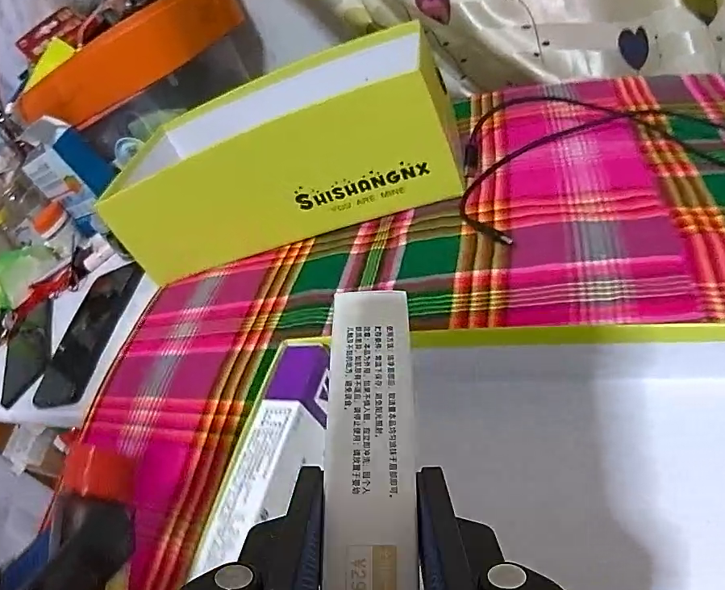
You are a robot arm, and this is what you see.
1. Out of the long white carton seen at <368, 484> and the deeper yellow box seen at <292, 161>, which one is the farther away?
the deeper yellow box
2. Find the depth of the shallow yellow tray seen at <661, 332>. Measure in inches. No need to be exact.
~6 in
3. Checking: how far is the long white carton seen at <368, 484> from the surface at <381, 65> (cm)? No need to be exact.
~38 cm
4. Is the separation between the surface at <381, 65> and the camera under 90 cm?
yes
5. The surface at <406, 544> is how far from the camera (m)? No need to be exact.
~0.10 m
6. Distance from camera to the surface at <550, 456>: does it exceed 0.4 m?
no
